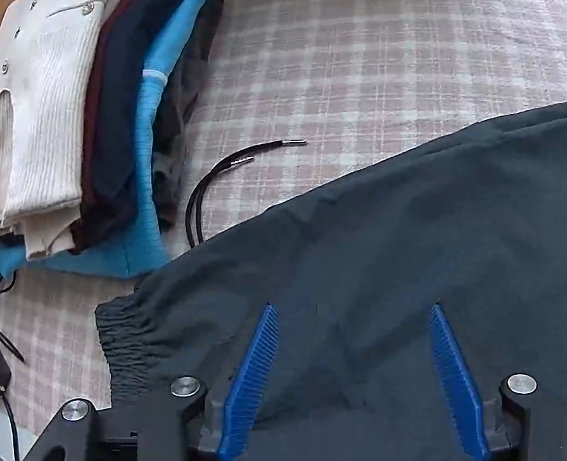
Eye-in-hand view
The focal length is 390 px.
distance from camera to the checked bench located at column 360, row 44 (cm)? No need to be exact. approx. 34 centimeters
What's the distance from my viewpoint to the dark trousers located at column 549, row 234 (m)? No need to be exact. approx. 0.22 meters
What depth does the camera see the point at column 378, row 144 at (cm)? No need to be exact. approx. 30 centimeters
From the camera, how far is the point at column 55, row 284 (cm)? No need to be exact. approx. 37 centimeters
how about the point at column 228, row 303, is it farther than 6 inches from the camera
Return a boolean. true
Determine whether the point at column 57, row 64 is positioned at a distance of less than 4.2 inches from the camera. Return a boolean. false
